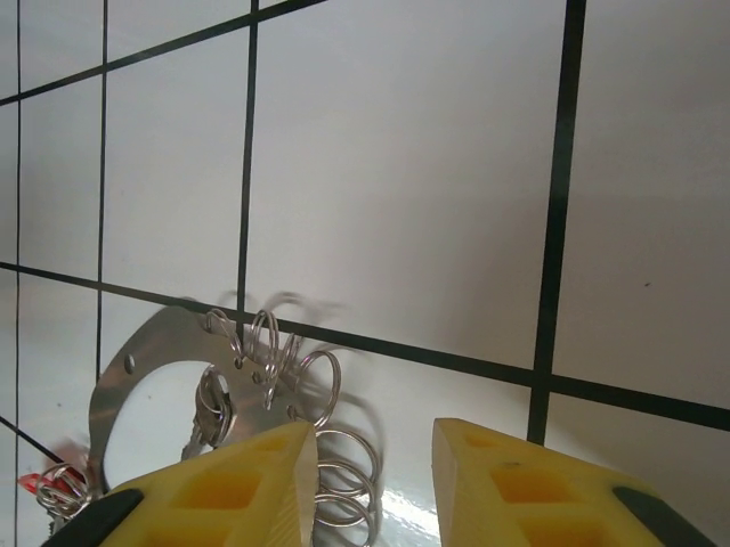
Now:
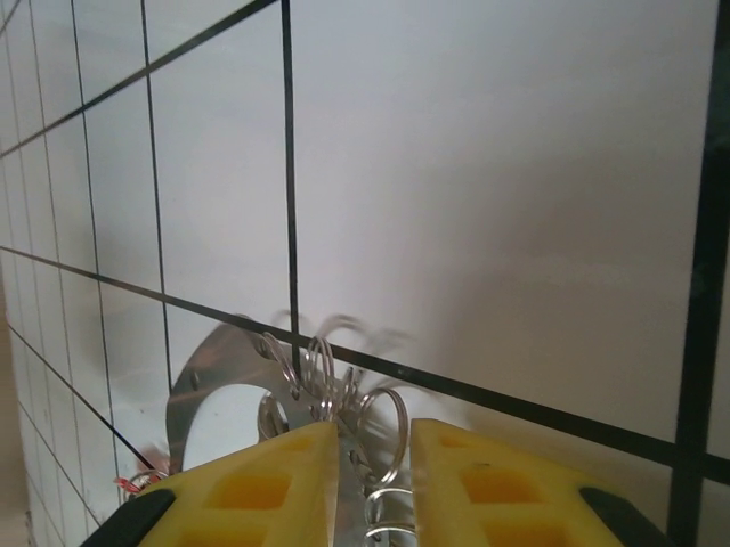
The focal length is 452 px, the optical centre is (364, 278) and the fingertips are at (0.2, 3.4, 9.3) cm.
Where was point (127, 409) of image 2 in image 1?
[39, 406]
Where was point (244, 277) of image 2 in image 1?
[193, 263]
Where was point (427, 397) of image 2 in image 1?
[356, 355]
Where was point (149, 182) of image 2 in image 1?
[95, 174]
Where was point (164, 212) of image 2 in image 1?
[109, 204]
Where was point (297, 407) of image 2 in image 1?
[239, 375]
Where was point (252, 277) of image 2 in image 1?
[201, 262]
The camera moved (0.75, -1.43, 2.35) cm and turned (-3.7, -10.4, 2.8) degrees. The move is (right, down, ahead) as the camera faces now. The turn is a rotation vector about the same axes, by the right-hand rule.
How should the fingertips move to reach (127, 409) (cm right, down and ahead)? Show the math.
In image 1: (39, 406)
Lens distortion: small
Without the rotation = (39, 406) rotated by (3.7, 10.4, -2.8) degrees = (159, 376)
Disparity in y = 376 - 409 = -33 px
Pixels from centre = 376 - 278 = 98 px
Depth = (focal length * move down - pixels from centre * move ahead) / disparity = (452 * (-1.43) - 98 * 2.35) / (-33) = (-646.36 - 230.3) / (-33) = -876.66 / (-33) = 26.6 cm
Right of the camera ≈ -14.2 cm
Down from the camera ≈ 7.8 cm
From the fingertips = (right, down, depth) - fingertips = (-14.2, 7.8, 26.6) - (0.2, 3.4, 9.3) = (-14.4, 4.4, 17.3) cm
Would closing now pinch that exact spot? no
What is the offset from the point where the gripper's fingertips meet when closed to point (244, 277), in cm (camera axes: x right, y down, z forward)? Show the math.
In image 1: (193, 263)
Lens distortion: small
Without the rotation = (193, 263) rotated by (3.7, 10.4, -2.8) degrees = (280, 241)
Disparity in x = 280 - 244 = 36 px
Pixels from centre = 280 - 364 = -84 px
Depth = (focal length * move right - pixels from centre * move ahead) / disparity = (452 * 0.75 - (-84) * 2.35) / 36 = (339 - (-197.4)) / 36 = 536.4 / 36 = 14.9 cm
Right of the camera = (x - centre x) * depth / focal length = (244 - 364) * 14.9 / 452 = -4.0 cm
Down from the camera = (y - centre y) * depth / focal length = (277 - 278) * 14.9 / 452 = 0.0 cm
From the fingertips = (right, down, depth) - fingertips = (-4.0, 0.0, 14.9) - (0.2, 3.4, 9.3) = (-4.2, -3.4, 5.6) cm
Would closing now pinch that exact spot? no
